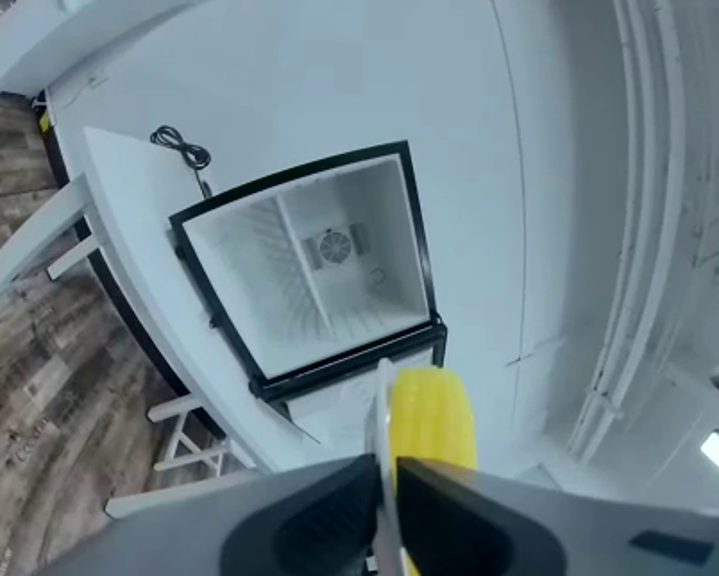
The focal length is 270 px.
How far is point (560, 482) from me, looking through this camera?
181.7 cm
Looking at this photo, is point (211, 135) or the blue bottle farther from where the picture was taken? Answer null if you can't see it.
null
